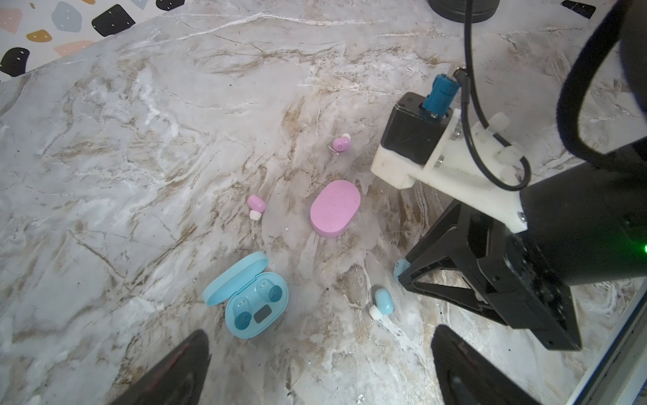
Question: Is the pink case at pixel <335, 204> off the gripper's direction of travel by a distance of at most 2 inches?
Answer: yes

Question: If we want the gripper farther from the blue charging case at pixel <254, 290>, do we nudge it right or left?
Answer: right

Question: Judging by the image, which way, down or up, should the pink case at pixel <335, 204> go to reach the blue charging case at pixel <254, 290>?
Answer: down

